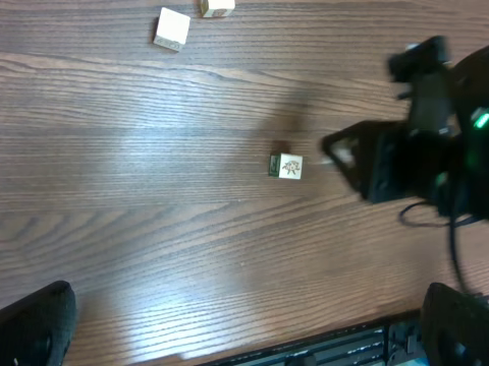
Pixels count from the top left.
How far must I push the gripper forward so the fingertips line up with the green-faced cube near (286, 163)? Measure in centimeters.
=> 30.3 centimeters.
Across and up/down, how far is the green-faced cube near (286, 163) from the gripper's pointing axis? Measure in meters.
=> 0.053 meters to the right; 0.083 meters down.
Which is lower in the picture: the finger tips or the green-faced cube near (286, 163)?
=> The finger tips.
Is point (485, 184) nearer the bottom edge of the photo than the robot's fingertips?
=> No.
